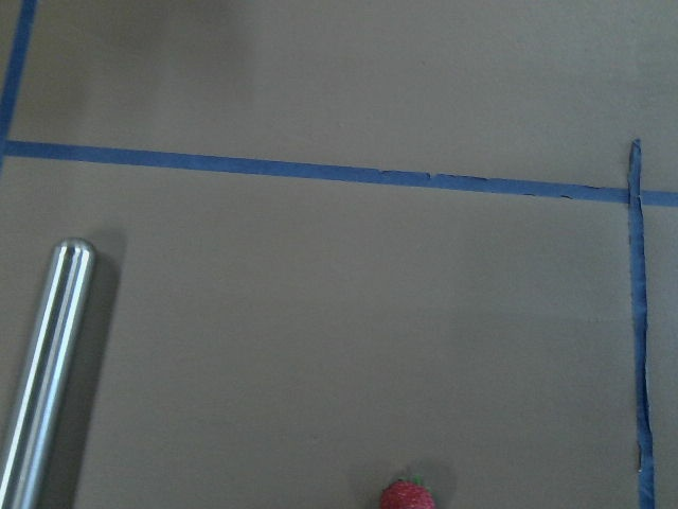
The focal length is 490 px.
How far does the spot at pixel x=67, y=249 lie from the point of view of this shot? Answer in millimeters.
271mm
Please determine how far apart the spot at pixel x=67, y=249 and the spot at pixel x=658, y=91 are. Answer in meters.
0.385m
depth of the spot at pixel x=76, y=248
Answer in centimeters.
27.3cm
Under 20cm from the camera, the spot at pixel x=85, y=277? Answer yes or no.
no
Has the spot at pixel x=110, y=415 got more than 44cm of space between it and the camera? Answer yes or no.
no
